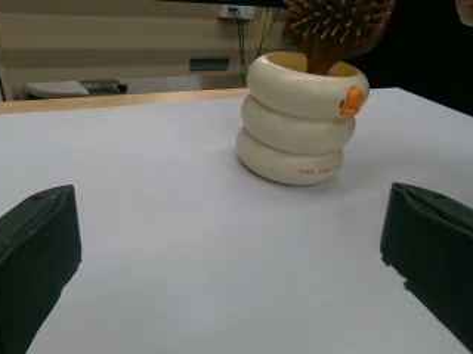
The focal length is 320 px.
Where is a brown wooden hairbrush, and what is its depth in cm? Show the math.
Position in the image: (334, 28)
Edges: (287, 37), (380, 37)
Size in pixels = 380 - 287 = 93 px
Actual size ~ 7.2 cm
Depth = focal length * actual size / size in pixels = 320 * 7.2 / 93 = 24.8 cm
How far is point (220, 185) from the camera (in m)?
0.284
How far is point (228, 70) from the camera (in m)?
1.615
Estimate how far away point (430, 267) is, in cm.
7.4
